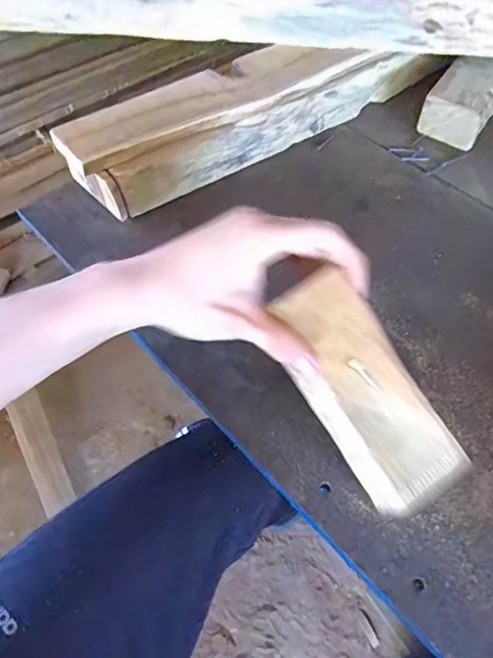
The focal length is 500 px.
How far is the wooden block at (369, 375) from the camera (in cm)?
28.9
